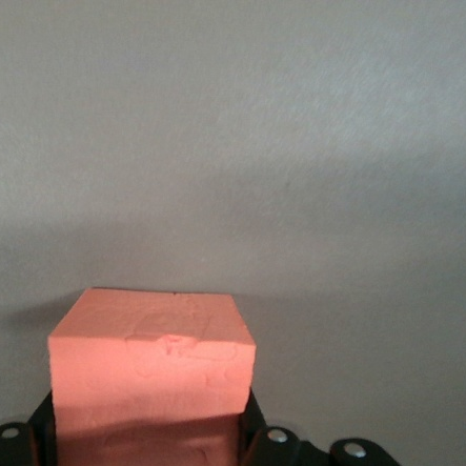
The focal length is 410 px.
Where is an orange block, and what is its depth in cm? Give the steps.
Location: (152, 367)
Edge pixels: (53, 397), (247, 397)
Apparent span = 247 - 53 = 194 px
True span: about 6.1 cm
Distance = focal length * true span / apparent span = 410 * 6.1 / 194 = 12.9 cm
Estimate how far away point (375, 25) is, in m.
0.163
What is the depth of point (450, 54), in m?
0.166
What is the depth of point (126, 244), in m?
0.174
